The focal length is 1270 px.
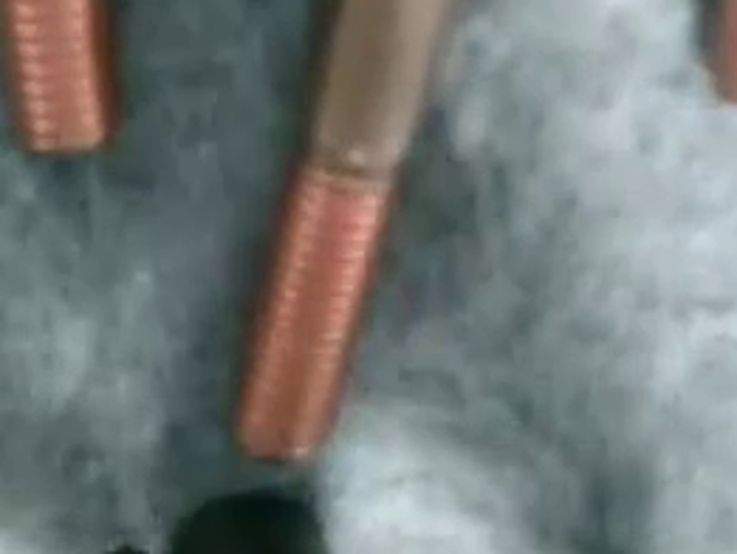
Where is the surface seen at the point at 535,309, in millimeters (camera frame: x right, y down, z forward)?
(14, 3, 112)

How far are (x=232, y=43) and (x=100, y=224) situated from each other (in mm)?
19

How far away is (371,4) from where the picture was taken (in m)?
0.10

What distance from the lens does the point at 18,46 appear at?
0.10m

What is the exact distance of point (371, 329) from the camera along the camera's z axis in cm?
11.1

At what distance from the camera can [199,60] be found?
103 millimetres

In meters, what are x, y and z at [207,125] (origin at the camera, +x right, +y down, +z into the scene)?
(-0.013, -0.012, 0.105)

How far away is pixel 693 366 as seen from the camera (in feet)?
0.38

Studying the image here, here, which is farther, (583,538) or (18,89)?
(583,538)

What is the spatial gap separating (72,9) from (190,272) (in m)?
0.03

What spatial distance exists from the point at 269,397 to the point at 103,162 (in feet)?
0.08

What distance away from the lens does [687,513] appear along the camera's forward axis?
119 mm

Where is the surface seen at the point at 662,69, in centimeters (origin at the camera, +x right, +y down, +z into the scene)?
(2.3, -1.6, 10.5)

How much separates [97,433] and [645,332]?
49 millimetres

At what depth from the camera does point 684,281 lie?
4.39 inches

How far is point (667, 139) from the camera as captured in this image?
0.352 feet

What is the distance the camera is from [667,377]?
0.11 meters

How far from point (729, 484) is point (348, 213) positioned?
0.04 metres
